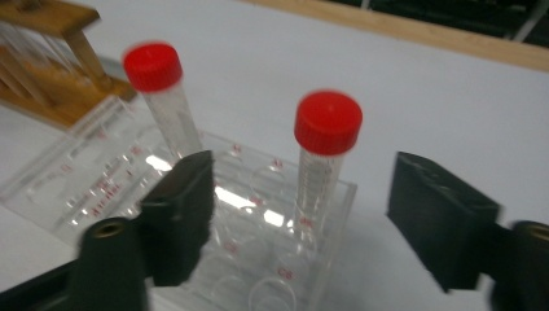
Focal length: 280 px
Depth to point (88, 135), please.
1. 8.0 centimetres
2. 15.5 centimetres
2. 15.5 centimetres
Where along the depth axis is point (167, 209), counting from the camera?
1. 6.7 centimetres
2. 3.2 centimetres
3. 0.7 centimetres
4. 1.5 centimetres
1. 6.7 centimetres
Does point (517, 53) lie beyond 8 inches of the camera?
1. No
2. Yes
2. Yes
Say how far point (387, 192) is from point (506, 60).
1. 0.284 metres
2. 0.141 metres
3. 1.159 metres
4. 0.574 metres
1. 0.284 metres
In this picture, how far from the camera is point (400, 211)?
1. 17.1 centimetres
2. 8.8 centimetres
2. 8.8 centimetres
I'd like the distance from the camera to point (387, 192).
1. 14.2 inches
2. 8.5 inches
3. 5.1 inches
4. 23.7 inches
2. 8.5 inches
